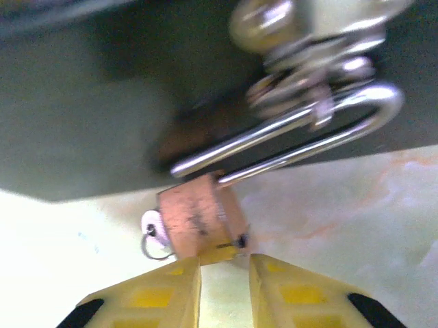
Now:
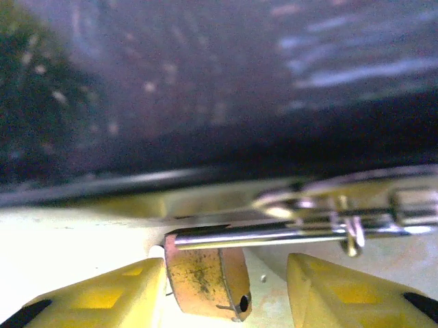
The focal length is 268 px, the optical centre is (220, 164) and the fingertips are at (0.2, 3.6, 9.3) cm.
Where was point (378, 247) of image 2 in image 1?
[347, 188]
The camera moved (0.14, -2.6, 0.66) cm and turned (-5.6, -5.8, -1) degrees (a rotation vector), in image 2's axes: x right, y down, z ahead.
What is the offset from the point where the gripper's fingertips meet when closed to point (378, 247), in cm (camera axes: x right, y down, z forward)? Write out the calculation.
Same point in image 1: (347, 188)
Lens distortion: small
With the camera's turn undone = (347, 188) rotated by (5.6, 5.8, 1) degrees = (381, 165)
Parallax in y = 165 - 247 = -82 px
Pixels from centre = 165 - 164 = 1 px
Depth = (focal length * move down - pixels from centre * move ahead) / parallax = (268 * (-2.6) - 1 * 0.66) / (-82) = (-696.8 - 0.66) / (-82) = -697.46 / (-82) = 8.5 cm
Right of the camera = (x - centre x) * depth / focal length = (378 - 220) * 8.5 / 268 = 5.0 cm
Down from the camera = (y - centre y) * depth / focal length = (247 - 164) * 8.5 / 268 = 2.6 cm
Offset = (right, down, depth) - fingertips = (5.0, 2.6, 8.5) - (0.2, 3.6, 9.3) = (4.8, -1.0, -0.8) cm
Is that point where the fingertips would close? maybe
